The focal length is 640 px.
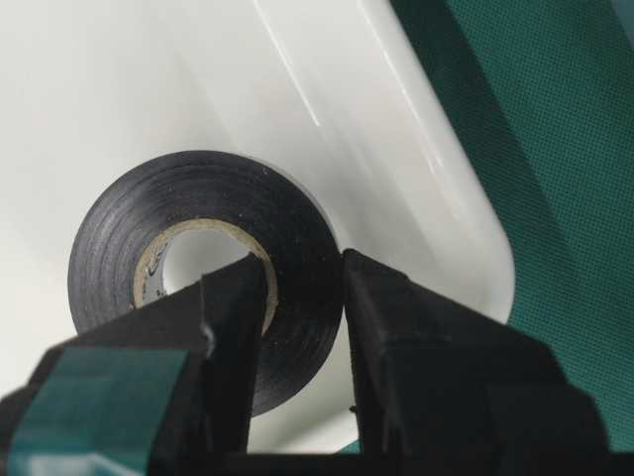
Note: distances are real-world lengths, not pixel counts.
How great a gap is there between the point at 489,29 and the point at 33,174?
164 mm

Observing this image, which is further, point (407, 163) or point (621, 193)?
point (621, 193)

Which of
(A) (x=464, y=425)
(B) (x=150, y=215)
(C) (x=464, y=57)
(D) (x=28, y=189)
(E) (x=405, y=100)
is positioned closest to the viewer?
(A) (x=464, y=425)

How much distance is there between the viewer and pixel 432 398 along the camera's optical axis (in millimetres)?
79

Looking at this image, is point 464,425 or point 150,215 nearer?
point 464,425

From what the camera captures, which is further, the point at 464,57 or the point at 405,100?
the point at 464,57

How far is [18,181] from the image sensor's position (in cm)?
20.6

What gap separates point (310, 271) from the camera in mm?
154

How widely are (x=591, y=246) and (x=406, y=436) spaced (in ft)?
0.595

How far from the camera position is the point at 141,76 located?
0.212 m

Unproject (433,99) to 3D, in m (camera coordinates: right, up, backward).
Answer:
(0.033, 0.041, -0.179)

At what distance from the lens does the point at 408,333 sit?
0.316 ft

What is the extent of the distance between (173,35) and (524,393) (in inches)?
6.90

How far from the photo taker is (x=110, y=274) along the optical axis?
153 mm

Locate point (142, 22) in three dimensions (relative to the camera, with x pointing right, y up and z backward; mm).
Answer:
(-56, 74, -211)

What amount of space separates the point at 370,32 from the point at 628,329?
0.146 metres

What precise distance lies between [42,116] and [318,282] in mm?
115

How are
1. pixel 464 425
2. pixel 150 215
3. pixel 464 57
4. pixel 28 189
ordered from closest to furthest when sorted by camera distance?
pixel 464 425 < pixel 150 215 < pixel 28 189 < pixel 464 57

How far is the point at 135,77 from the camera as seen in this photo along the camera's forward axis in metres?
0.211

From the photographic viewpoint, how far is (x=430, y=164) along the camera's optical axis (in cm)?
18.3

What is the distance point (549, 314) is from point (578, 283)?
0.62 inches

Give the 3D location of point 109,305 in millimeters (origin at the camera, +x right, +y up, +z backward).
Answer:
(-49, -14, -154)

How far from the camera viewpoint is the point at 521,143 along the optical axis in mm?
232
